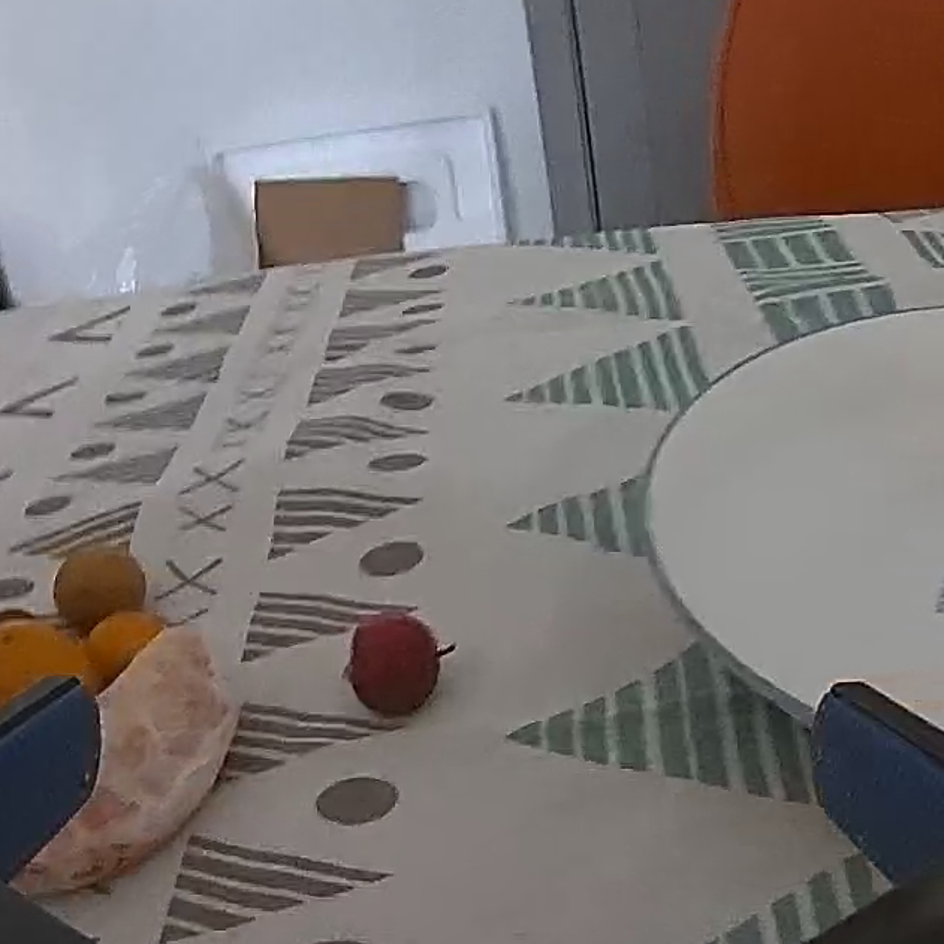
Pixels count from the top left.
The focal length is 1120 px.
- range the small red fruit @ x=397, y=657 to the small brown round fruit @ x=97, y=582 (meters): 0.10
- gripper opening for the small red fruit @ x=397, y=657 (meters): 0.02
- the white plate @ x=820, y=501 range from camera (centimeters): 29
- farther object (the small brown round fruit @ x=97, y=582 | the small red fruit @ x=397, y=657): small brown round fruit
